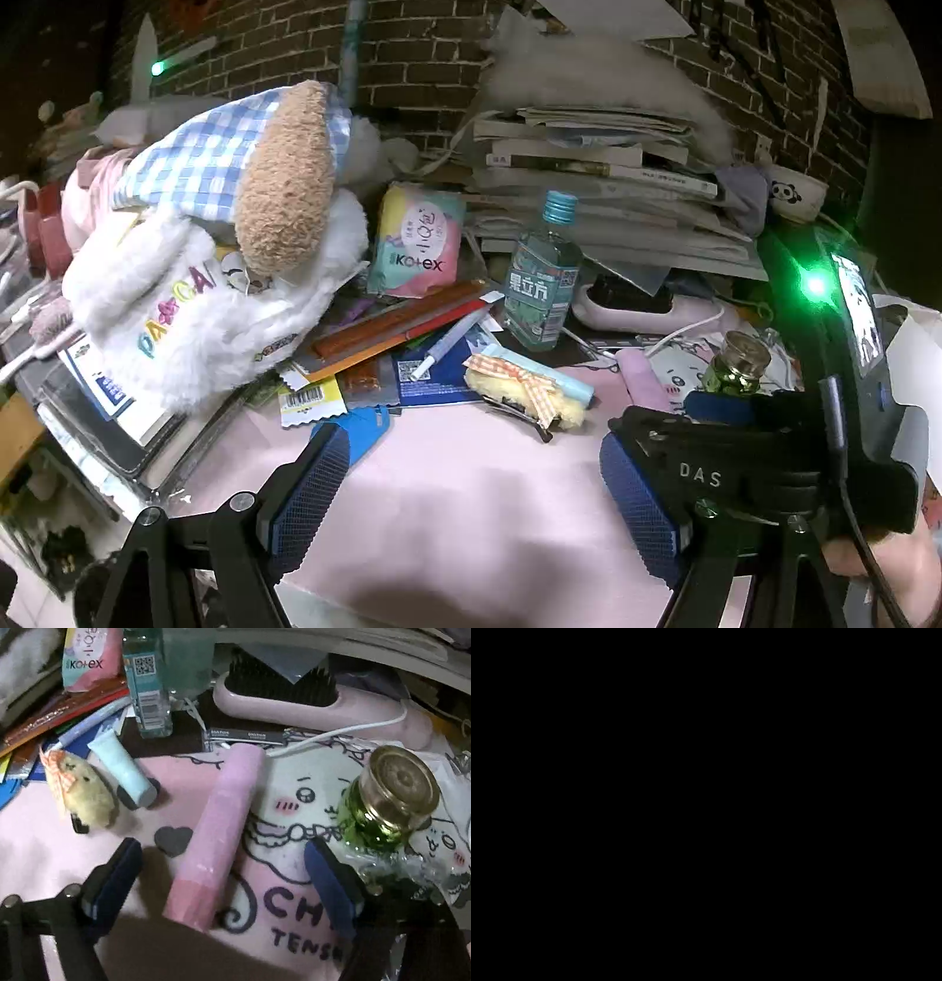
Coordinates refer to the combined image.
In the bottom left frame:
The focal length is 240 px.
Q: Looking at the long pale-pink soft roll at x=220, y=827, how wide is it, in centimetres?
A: 2.4
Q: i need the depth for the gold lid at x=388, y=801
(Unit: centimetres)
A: 9.0
